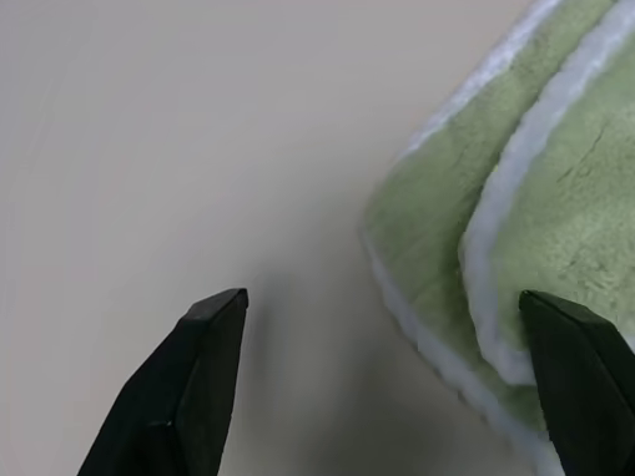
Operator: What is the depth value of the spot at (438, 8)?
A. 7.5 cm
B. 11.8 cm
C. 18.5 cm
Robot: C.
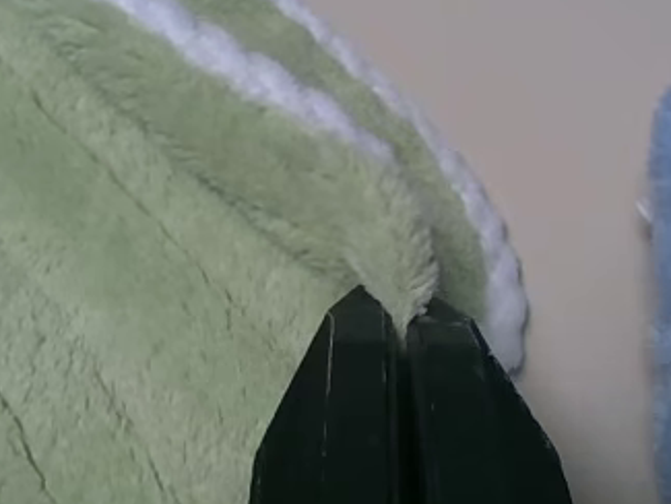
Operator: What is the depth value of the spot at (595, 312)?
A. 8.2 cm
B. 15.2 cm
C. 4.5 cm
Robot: B.
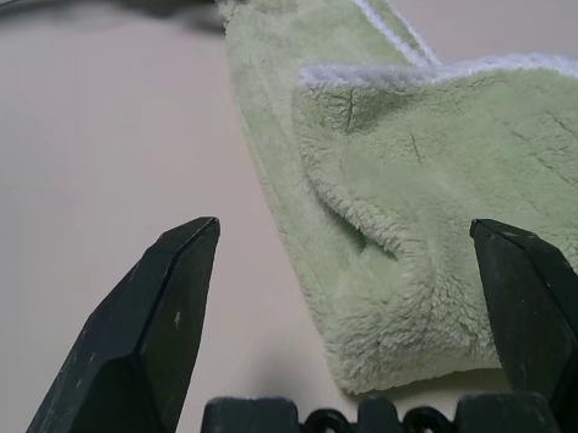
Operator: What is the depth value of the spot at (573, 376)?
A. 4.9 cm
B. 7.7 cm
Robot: B.
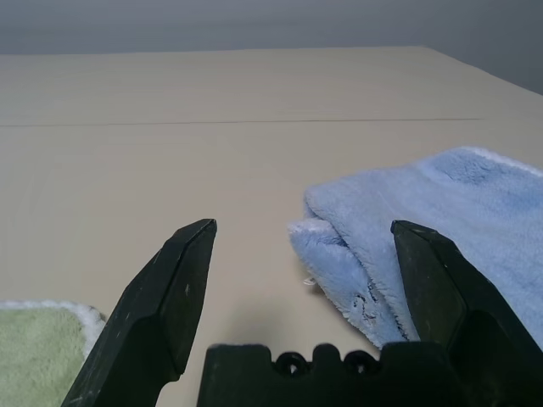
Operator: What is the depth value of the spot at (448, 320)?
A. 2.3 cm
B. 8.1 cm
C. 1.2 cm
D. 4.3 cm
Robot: B.
